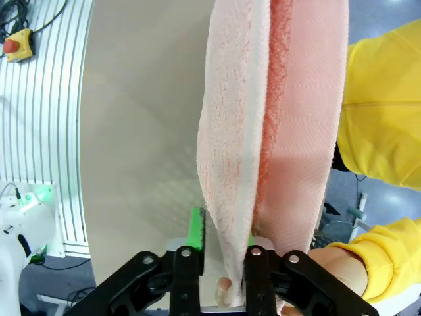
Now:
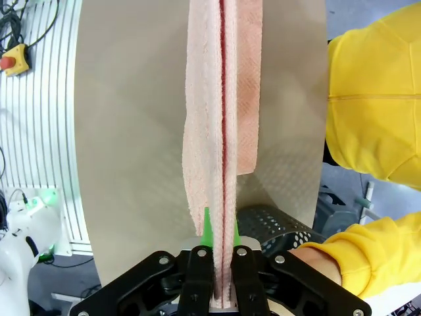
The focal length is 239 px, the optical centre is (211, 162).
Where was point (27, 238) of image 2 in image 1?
[20, 236]
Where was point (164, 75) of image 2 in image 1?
[180, 70]
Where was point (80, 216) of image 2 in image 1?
[76, 216]
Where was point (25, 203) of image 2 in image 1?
[18, 199]
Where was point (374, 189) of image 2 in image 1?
[367, 201]
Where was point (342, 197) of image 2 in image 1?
[336, 207]
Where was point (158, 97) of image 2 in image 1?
[173, 92]
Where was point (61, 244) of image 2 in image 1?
[54, 245]
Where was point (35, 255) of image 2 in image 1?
[27, 255]
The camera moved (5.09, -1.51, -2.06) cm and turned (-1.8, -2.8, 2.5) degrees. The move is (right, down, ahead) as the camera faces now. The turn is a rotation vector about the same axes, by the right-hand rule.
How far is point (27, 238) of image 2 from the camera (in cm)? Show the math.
Same point in image 1: (20, 236)
Lens distortion: too large to triangulate
Depth ≈ 46.5 cm
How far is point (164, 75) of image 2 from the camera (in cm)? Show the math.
Same point in image 1: (180, 70)
Lens distortion: too large to triangulate
Depth ≈ 47.1 cm
